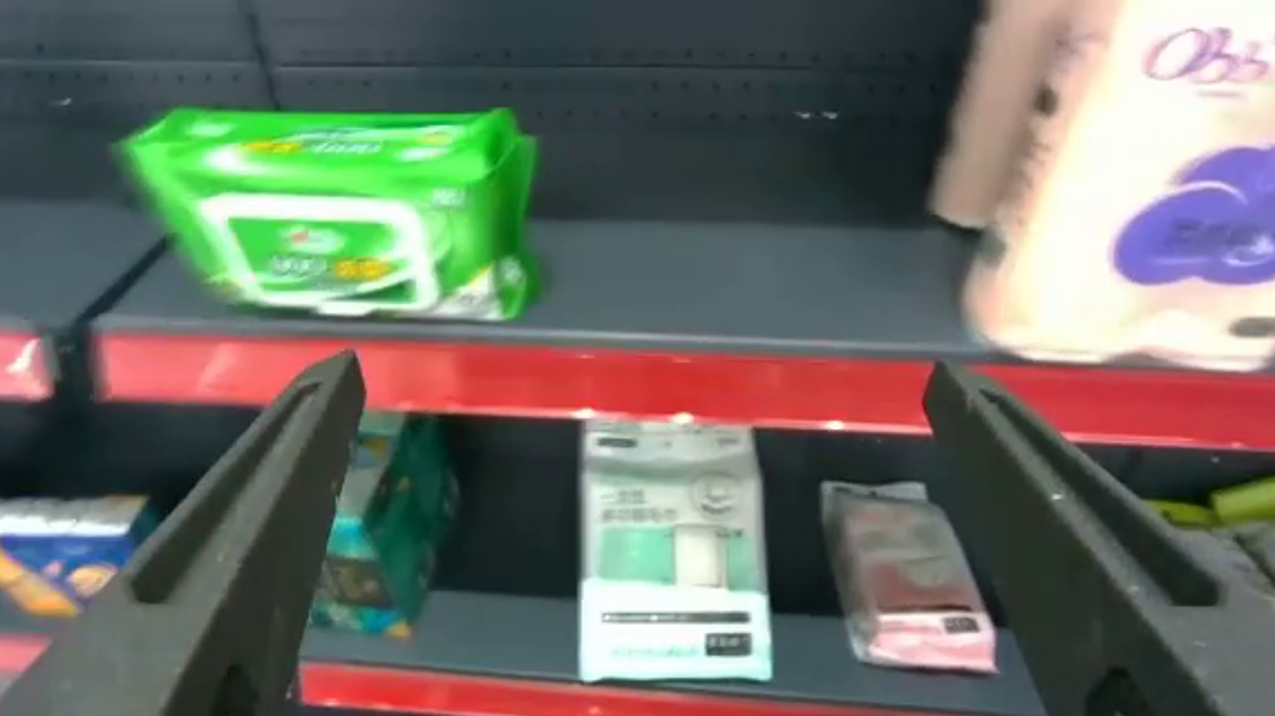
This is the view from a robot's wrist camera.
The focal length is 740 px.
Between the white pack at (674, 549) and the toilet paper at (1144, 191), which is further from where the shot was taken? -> Probably the white pack.
